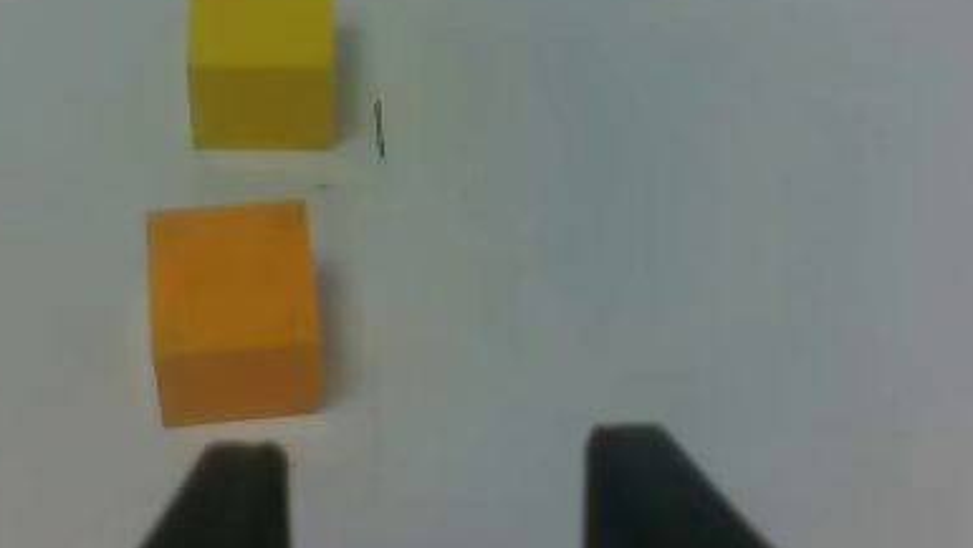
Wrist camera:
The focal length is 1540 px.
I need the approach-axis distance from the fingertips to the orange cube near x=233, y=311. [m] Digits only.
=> 0.216
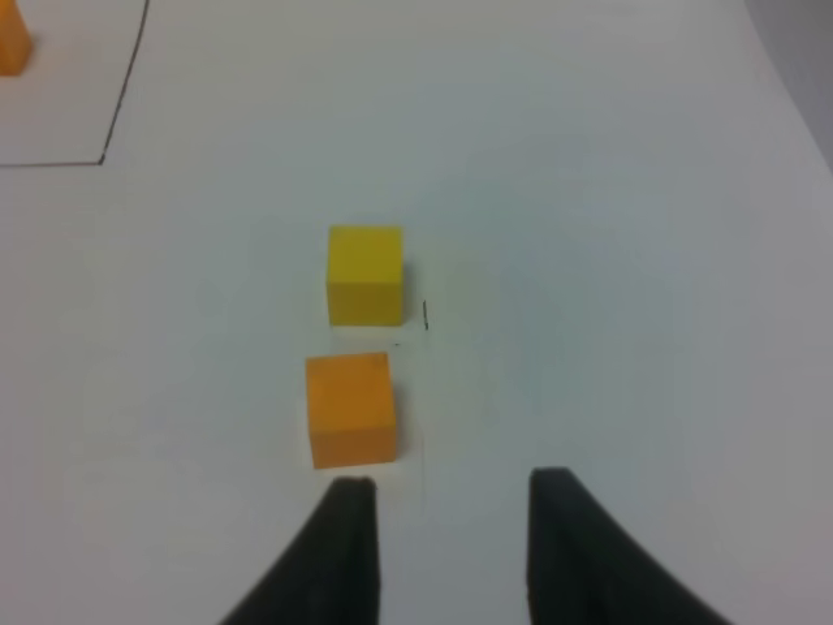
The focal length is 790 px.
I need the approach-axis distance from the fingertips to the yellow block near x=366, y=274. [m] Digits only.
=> 0.276
